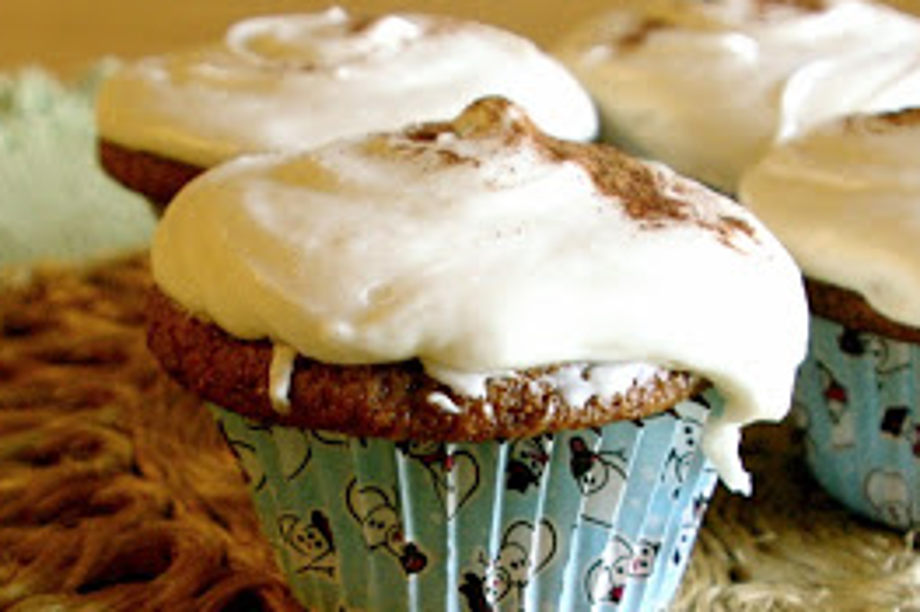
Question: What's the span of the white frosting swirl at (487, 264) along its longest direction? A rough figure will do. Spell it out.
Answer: Seventy-six millimetres

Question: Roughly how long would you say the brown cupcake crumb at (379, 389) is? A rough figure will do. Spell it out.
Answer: Sixty-four millimetres

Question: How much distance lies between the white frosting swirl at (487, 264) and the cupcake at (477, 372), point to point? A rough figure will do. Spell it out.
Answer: Thirteen millimetres

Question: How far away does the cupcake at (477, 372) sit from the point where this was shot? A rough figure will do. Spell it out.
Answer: Three hundred fifty-four millimetres

